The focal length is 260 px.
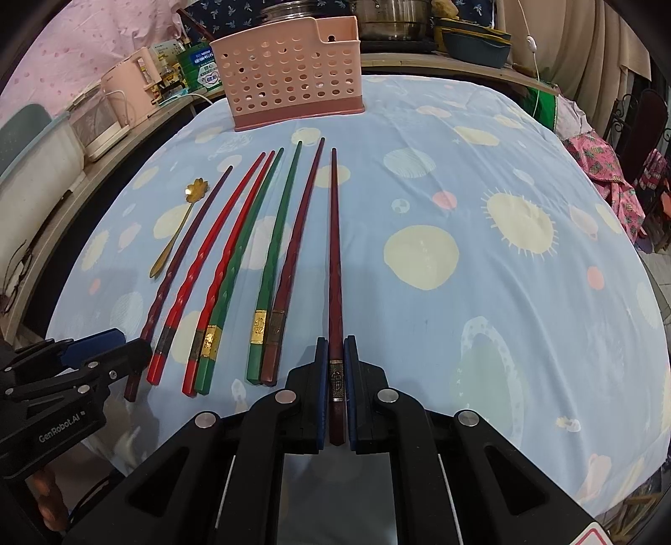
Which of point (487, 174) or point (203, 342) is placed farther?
point (487, 174)

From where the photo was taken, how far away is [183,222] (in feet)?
0.671

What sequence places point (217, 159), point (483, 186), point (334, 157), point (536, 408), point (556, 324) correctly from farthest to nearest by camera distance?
point (217, 159) → point (334, 157) → point (483, 186) → point (556, 324) → point (536, 408)

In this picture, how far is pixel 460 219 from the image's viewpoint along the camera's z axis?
162mm

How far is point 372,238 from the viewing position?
162 mm

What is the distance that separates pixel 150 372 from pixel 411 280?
0.169 m

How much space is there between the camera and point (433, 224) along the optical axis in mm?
162

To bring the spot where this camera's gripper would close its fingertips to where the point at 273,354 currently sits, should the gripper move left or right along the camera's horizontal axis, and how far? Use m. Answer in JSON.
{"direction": "left", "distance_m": 0.033}

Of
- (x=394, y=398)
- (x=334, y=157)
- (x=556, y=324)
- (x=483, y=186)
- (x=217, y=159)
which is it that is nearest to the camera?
(x=394, y=398)

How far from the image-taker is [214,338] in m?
0.133

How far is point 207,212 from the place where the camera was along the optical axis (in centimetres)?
20.5

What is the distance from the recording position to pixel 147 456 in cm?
9.6

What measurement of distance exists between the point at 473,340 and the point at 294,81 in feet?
1.085

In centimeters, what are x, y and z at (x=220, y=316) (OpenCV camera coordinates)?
(-6.8, 2.0, 14.1)

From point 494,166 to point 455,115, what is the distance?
0.133 meters

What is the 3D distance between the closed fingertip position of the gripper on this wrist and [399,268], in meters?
0.059

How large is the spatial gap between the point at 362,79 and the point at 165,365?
54.9 cm

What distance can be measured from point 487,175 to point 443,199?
0.210 ft

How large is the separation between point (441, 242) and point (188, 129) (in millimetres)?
486

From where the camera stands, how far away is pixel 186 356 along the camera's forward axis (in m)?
0.132

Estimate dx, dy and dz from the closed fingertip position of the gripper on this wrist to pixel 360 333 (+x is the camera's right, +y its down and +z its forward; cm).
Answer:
(1.1, -1.1, 0.0)

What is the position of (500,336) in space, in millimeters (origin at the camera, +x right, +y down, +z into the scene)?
(86, 29, 117)

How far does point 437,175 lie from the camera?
191 millimetres

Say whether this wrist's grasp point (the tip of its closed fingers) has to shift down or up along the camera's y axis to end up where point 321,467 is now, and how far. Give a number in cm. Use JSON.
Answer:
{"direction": "down", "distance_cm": 4.6}

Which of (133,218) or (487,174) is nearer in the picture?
(487,174)

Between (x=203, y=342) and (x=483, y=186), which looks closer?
(x=203, y=342)

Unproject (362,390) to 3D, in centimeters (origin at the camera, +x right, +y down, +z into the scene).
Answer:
(0.8, 3.4, 7.7)
